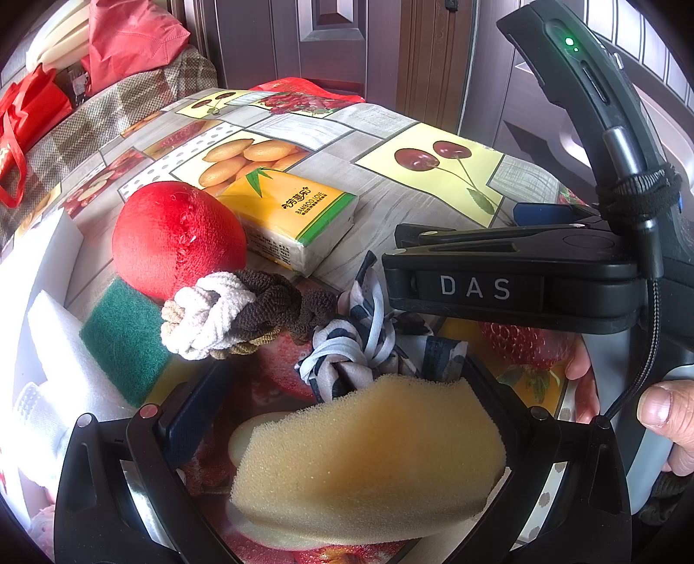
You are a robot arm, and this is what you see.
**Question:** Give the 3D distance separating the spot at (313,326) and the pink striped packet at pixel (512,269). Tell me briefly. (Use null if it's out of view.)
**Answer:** null

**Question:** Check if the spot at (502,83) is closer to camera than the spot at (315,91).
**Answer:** yes

